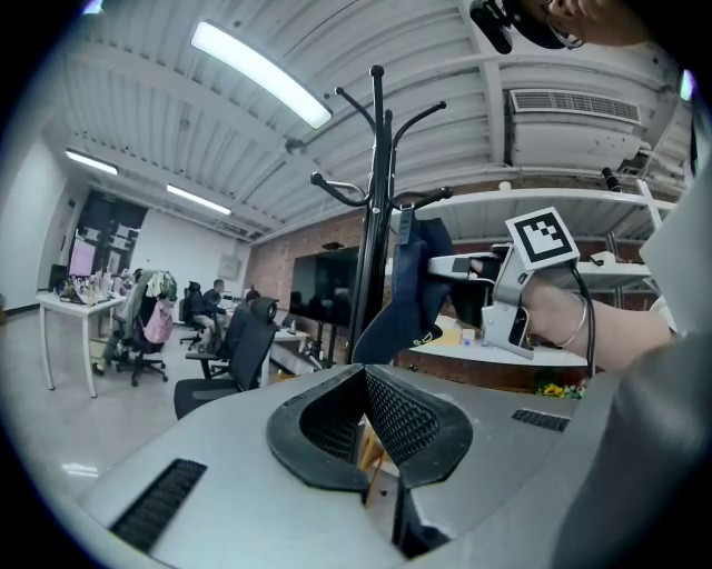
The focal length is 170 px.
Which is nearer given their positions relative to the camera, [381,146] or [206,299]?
[381,146]

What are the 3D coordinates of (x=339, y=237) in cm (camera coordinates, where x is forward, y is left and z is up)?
(224.6, 26.9, 63.1)

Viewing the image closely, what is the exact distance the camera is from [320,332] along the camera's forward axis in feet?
5.642

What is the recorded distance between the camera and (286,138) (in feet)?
4.658

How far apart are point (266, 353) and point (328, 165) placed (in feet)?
7.051

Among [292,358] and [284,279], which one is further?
[284,279]

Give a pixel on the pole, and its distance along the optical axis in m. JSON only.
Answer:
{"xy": [379, 189], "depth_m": 0.291}

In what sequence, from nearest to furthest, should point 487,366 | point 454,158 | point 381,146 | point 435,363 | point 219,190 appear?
point 381,146, point 487,366, point 435,363, point 454,158, point 219,190

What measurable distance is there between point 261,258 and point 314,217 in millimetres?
1973

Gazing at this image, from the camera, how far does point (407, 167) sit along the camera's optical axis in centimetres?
174.5

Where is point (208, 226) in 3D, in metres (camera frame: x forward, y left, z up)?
(3.079, 3.568, 1.355)

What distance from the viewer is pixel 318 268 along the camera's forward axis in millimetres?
1706

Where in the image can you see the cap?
(405, 291)

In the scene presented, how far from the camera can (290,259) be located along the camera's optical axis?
2.832 meters

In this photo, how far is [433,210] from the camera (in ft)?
3.156

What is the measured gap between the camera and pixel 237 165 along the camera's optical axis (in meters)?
1.747

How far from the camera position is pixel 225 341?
1.652 meters

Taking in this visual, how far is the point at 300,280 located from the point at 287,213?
6.546ft

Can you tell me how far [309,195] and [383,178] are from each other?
2.640 meters
